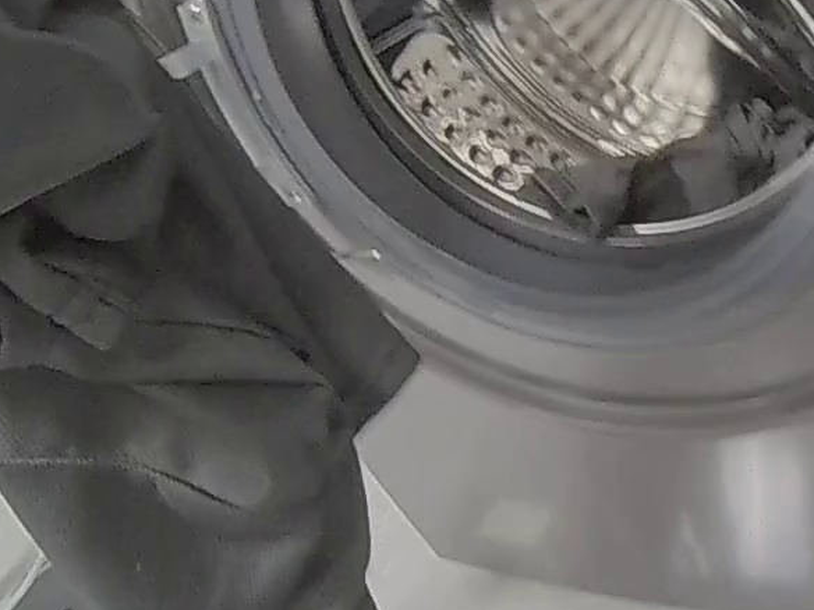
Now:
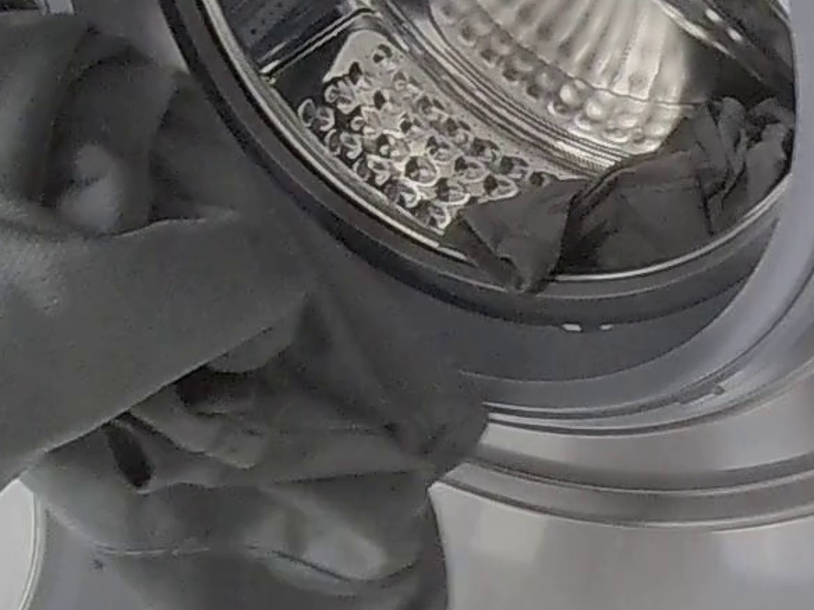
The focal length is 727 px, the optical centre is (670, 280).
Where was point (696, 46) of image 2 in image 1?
[728, 62]
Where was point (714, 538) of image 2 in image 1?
[743, 454]
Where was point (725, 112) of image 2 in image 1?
[755, 111]
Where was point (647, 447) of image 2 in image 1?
[694, 364]
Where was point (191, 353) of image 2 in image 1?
moved
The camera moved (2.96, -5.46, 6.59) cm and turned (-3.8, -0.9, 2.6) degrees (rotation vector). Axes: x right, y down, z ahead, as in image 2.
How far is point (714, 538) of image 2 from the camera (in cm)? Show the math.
Match in image 1: (743, 454)
Lens distortion: too large to triangulate
Depth by eye ≈ 33.3 cm
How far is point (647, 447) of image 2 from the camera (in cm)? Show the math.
Match in image 1: (694, 364)
Lens distortion: small
Corrected for the turn = (694, 364) rotated by (3.8, 0.9, -2.6) degrees = (708, 314)
Disparity in y = 314 - 447 = -133 px
Pixels from centre = 314 - 280 = 34 px
Depth = (focal length * move down - pixels from centre * move ahead) / disparity = (727 * (-5.46) - 34 * 6.59) / (-133) = (-3969.42 - 224.06) / (-133) = -4193.48 / (-133) = 31.5 cm
